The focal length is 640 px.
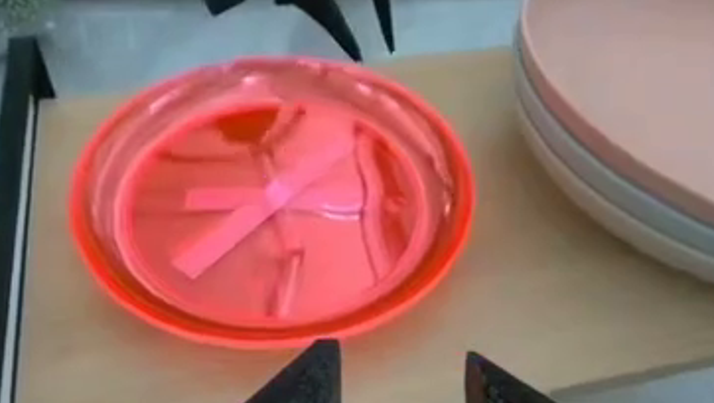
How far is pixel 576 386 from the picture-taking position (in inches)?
8.56

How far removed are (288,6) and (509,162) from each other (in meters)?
0.417

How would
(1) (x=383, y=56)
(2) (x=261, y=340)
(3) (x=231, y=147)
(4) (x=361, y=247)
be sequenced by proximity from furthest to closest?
(1) (x=383, y=56)
(3) (x=231, y=147)
(4) (x=361, y=247)
(2) (x=261, y=340)

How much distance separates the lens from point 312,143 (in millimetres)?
284

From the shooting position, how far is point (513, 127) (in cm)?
30.2

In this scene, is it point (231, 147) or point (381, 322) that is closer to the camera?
point (381, 322)

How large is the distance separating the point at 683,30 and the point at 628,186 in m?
0.165

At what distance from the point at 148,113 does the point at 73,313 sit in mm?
97

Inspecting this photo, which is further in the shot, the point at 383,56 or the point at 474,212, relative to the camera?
the point at 383,56

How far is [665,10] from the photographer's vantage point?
339 mm

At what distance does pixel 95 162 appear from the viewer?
0.254 metres

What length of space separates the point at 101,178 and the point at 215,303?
74mm

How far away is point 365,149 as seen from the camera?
28.2 cm

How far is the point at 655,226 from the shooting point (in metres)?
0.219

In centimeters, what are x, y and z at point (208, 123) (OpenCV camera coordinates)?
(-6.7, -3.5, 28.9)

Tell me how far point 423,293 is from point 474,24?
18.74 inches

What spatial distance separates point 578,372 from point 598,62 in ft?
0.525

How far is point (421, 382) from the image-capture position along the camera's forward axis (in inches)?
8.43

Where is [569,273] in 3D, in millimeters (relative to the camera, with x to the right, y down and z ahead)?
(82, 28, 248)

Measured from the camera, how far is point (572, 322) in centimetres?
23.3

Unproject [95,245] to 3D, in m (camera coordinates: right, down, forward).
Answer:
(-0.094, 0.016, 0.225)

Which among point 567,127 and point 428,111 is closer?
point 567,127

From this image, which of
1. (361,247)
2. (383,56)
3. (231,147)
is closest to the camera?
(361,247)
